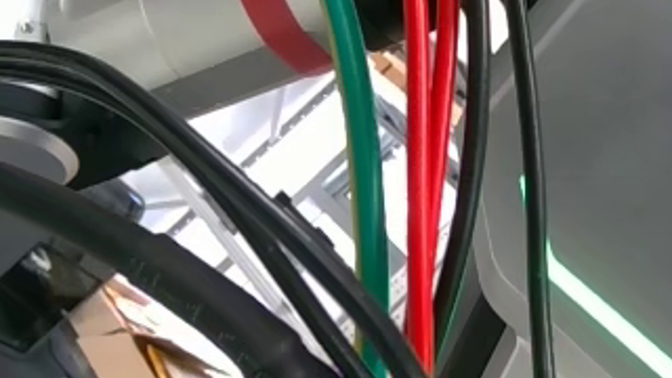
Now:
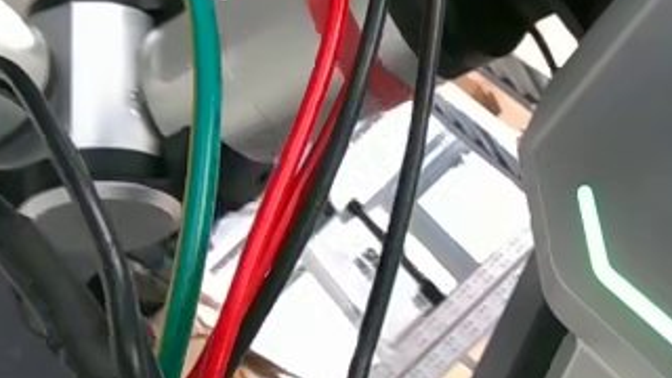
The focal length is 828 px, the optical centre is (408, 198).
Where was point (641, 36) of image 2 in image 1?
[590, 10]
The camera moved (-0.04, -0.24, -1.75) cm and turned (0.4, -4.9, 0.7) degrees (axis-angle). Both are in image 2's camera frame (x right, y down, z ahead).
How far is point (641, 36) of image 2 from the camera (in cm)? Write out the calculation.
Match in image 1: (590, 10)
Lens distortion: small
Without the rotation = (590, 10) rotated by (-0.4, 4.9, -0.7) degrees = (663, 9)
Disparity in y = 9 − 36 = -27 px
Pixels from centre = 9 − 198 = -189 px
Depth = (focal length × move down − pixels from centre × move ahead) / disparity = (828 × (-0.24) − (-189) × (-1.75)) / (-27) = (-198.72 − 330.75) / (-27) = -529.47 / (-27) = 19.6 cm
